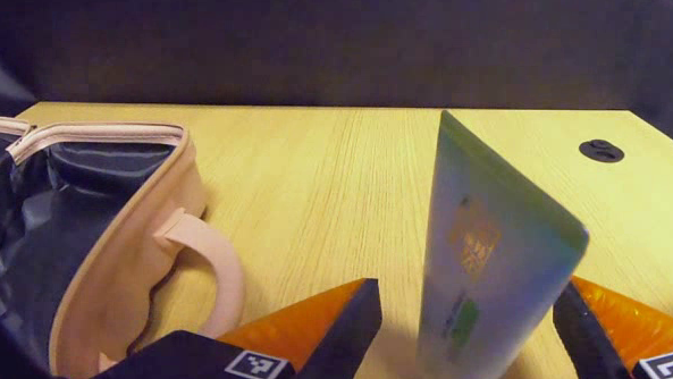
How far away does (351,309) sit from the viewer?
12.9 cm

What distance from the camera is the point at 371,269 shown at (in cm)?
25.8

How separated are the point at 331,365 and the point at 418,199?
0.238 m

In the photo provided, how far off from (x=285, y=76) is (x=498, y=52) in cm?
26.7

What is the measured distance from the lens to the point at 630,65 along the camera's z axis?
347 millimetres

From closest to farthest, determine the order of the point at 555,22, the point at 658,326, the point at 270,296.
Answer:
the point at 658,326 → the point at 270,296 → the point at 555,22

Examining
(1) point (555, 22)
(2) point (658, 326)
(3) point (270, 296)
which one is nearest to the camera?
(2) point (658, 326)

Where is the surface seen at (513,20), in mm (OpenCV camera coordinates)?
(194, -219, 336)

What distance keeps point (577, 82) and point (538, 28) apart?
11.1 cm

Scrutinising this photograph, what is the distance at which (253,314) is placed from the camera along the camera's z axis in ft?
0.756

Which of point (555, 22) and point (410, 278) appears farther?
point (555, 22)

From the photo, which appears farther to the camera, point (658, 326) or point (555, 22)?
point (555, 22)

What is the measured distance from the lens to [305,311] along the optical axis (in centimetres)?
12.8

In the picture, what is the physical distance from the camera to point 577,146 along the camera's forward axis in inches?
13.86

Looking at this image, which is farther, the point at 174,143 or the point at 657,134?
the point at 657,134

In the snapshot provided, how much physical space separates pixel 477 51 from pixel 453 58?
3.1cm

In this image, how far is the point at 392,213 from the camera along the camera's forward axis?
0.305 metres

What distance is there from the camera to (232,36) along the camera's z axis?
40.3 cm

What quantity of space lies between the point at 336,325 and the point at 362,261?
150 millimetres

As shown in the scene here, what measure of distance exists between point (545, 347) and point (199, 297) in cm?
22.0

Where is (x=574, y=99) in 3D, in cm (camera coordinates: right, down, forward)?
(32.2, -13.4, 40.2)

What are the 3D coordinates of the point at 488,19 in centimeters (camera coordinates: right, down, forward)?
(16.3, -21.8, 34.1)

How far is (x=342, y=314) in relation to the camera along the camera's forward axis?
4.92 inches
